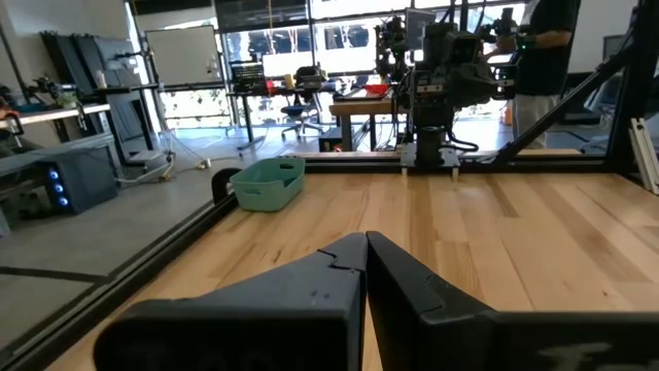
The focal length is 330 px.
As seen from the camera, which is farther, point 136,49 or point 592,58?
point 136,49

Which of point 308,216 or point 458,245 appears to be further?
point 308,216

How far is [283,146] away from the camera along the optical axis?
4.491 metres

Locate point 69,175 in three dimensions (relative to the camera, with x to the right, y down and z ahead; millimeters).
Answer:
(-2343, -118, 2936)

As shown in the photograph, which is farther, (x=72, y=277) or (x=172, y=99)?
(x=172, y=99)

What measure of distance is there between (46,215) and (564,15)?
169.42 inches

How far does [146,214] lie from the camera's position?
9.521 feet

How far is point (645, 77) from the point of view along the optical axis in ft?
1.960

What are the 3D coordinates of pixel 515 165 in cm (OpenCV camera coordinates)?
(38.4, -5.0, 69.8)

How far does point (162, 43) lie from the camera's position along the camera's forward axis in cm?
433.1

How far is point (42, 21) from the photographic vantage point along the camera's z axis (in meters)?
3.663

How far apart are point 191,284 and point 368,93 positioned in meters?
2.180

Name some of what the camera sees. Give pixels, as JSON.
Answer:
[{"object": "teal tray", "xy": [269, 182]}]

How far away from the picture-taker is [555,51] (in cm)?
200.1

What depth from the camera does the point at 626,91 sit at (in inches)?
24.16

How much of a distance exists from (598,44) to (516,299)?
436.5cm

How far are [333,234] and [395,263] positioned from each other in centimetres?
43.3

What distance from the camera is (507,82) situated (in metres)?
0.562
